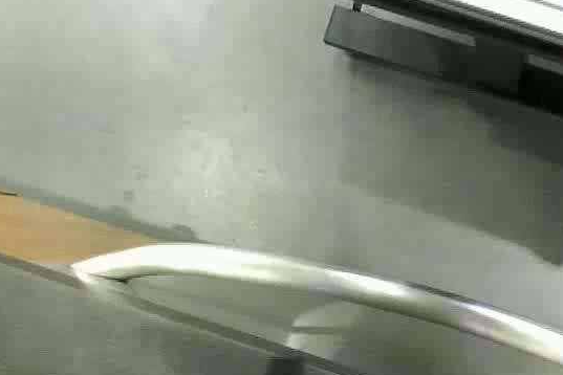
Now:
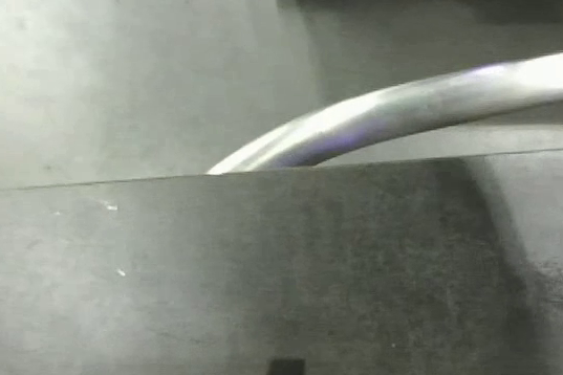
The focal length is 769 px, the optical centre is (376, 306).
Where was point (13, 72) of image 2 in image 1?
[110, 44]
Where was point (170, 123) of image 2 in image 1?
[216, 129]
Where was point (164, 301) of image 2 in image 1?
[4, 341]
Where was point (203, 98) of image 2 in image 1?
[249, 119]
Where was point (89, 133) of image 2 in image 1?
[151, 113]
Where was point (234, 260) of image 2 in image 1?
[49, 334]
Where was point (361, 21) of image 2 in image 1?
[396, 103]
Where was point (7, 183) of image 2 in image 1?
[75, 129]
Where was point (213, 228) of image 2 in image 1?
[44, 312]
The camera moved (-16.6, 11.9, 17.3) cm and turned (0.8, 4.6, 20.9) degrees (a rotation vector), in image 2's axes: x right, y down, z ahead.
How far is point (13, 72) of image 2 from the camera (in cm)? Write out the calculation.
Same point in image 1: (110, 44)
Lens distortion: small
With the camera's turn undone = (110, 44) rotated by (-0.8, -4.6, -20.9) degrees = (-37, 173)
Parallax in y = 173 - 72 = 101 px
Pixels from centre = 173 - 306 = -133 px
Depth = (focal length * move down - pixels from centre * move ahead) / parallax = (769 * 11.9 - (-133) * 17.3) / 101 = (9151.1 - (-2300.9)) / 101 = 11452 / 101 = 113.4 cm
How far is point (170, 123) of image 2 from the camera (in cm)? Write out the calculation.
Same point in image 1: (216, 129)
Lens distortion: small
With the camera's turn undone = (216, 129) rotated by (-0.8, -4.6, -20.9) degrees = (100, 217)
Parallax in y = 217 - 123 = 94 px
Pixels from centre = 217 - 306 = -89 px
Depth = (focal length * move down - pixels from centre * move ahead) / parallax = (769 * 11.9 - (-89) * 17.3) / 94 = (9151.1 - (-1539.7)) / 94 = 10690.8 / 94 = 113.7 cm
